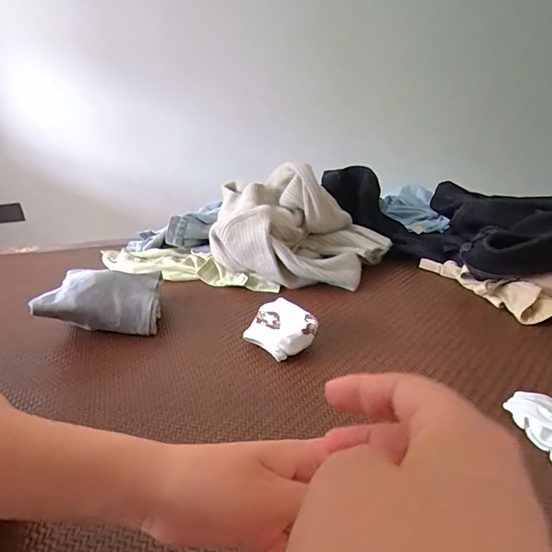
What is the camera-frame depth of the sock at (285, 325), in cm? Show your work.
Edge pixels: (257, 311), (309, 345)
True span across the view: about 8.3 cm
Span in pixels = sqrt((309 - 257)^2 + (345 - 311)^2) = 62 px
Focal length: about 400 px
Depth = focal length * true span / span in pixels = 400 * 8.3 / 62 = 53.5 cm
